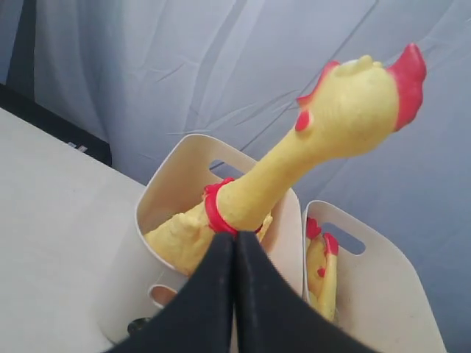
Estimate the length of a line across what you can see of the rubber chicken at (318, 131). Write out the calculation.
Real span ≈ 22.3 cm
Endpoints: (159, 254), (420, 53)
Span in pixels = sqrt((420 - 159)^2 + (254 - 53)^2) = 329 px
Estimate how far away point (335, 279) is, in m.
0.481
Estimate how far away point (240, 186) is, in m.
0.255
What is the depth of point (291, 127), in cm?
63.5
